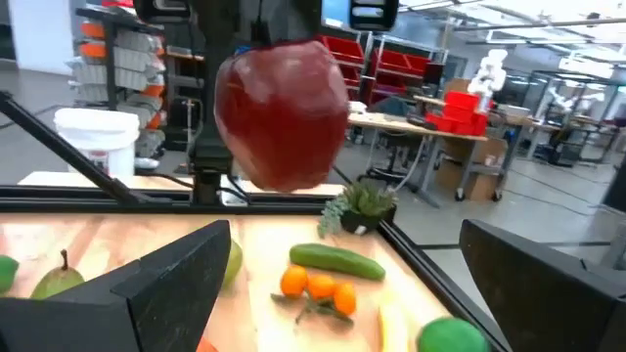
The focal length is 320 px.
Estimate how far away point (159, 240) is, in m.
0.531
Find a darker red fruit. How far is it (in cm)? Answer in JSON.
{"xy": [281, 96], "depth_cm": 13.7}
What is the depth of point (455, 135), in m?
2.860
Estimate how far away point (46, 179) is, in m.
0.642
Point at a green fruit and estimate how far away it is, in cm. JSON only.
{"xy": [62, 278], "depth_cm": 31.0}
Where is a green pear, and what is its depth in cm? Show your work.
Position in the image: (10, 265)
Endpoints: (9, 257), (9, 288)
Size in the image = 288 − 257 = 31 px
True size ≈ 3.8 cm
Depth = focal length × true size ÷ size in the image = 320 × 3.8 ÷ 31 = 39.2 cm
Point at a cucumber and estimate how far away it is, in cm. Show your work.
Position in the image: (318, 255)
Endpoints: (290, 250), (384, 269)
Size in the image = √((384 − 290)² + (269 − 250)²) = 96 px
True size ≈ 16.1 cm
Depth = focal length × true size ÷ size in the image = 320 × 16.1 ÷ 96 = 53.7 cm
